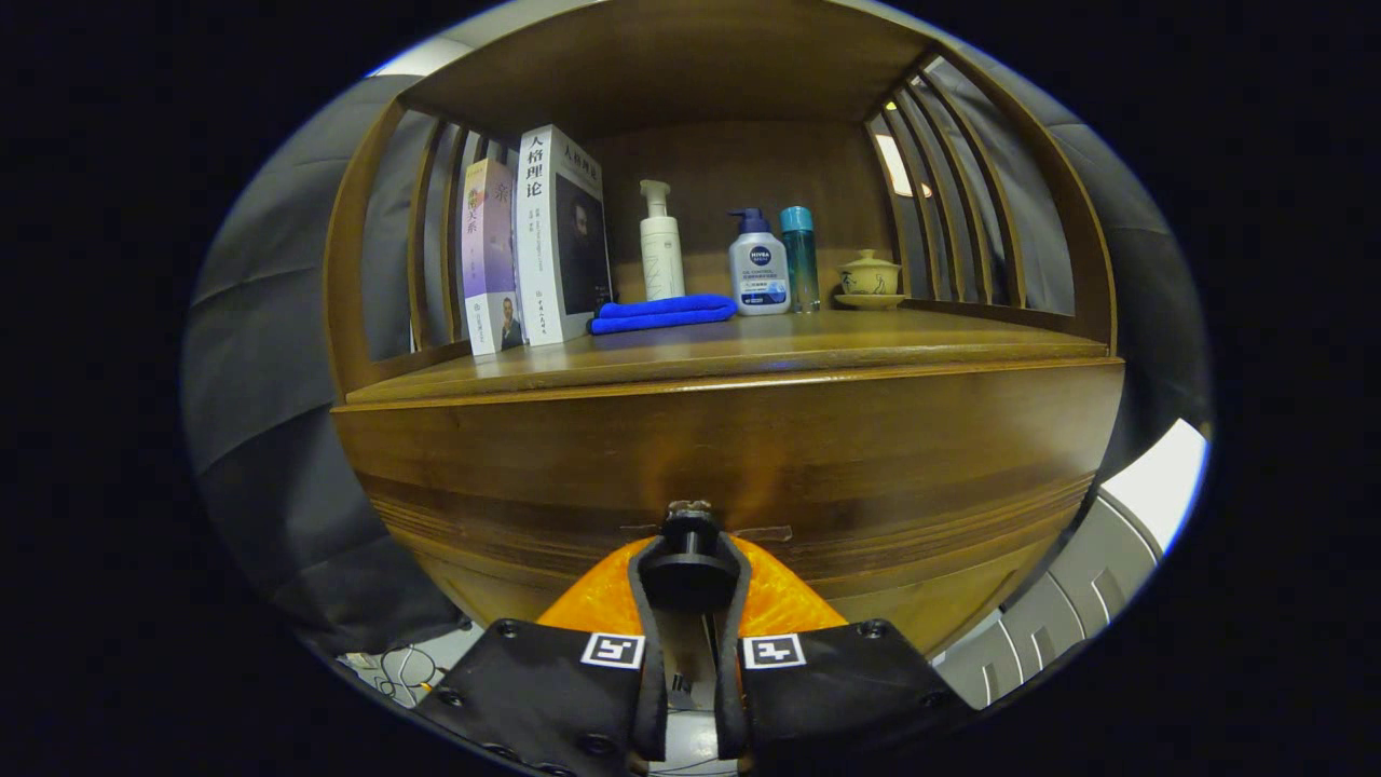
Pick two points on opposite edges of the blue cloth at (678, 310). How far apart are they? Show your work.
Real size ≈ 13.3 cm
Opposite edges: (590, 320), (734, 304)
Size in the image = √((734 - 590)² + (320 - 304)²) = 145 px
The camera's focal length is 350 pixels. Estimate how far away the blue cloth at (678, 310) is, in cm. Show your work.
Distance from the camera = focal length × real size / size in the image = 350 × 13.3 / 145 = 32.1 cm
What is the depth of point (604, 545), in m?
0.159
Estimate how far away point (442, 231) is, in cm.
25.4
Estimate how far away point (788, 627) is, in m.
0.077
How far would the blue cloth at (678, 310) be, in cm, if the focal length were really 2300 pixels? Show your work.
Distance from the camera = focal length × real size / size in the image = 2300 × 13.3 / 145 = 211.0 cm
